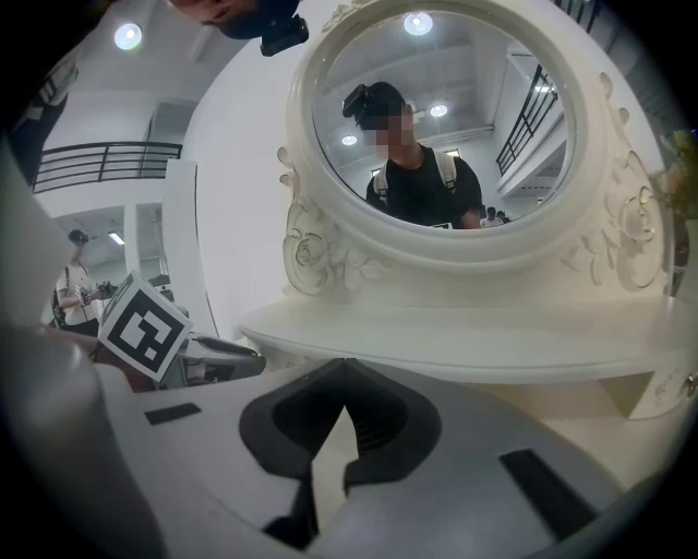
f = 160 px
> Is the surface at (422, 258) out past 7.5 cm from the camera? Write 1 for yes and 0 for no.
1
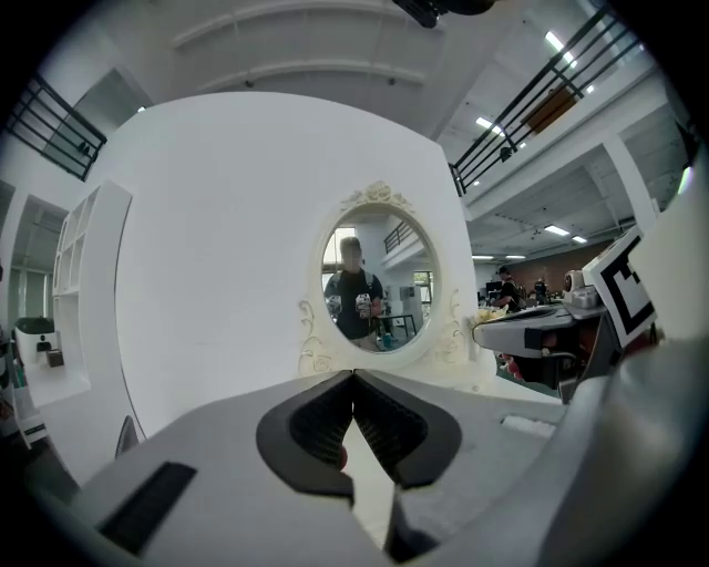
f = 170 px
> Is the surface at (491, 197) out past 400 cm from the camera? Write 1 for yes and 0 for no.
0
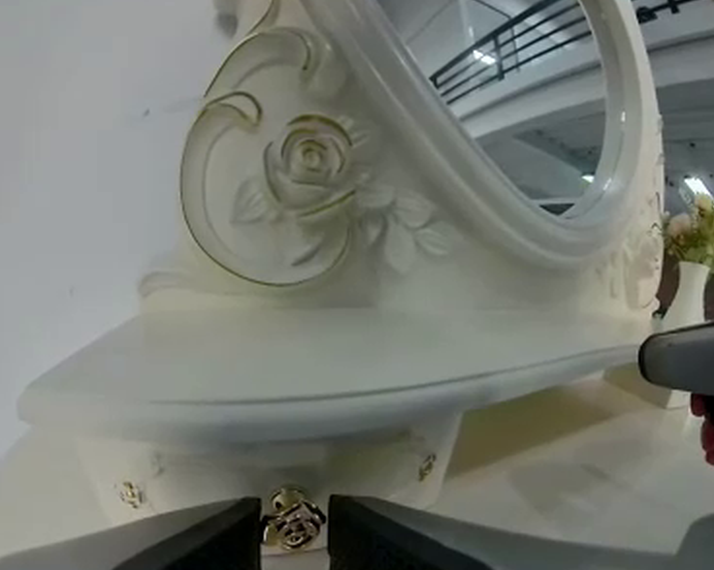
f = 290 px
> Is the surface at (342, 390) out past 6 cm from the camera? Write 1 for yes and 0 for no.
1
